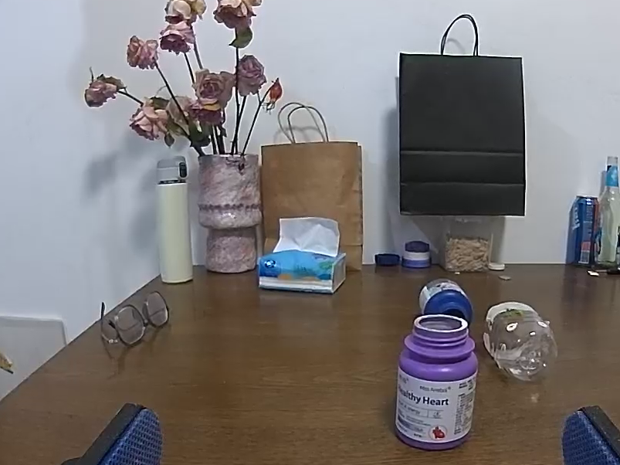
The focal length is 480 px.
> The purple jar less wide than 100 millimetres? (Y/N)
Y
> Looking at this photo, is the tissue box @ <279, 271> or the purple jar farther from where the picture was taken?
tissue box
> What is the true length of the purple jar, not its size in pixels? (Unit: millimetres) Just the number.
106
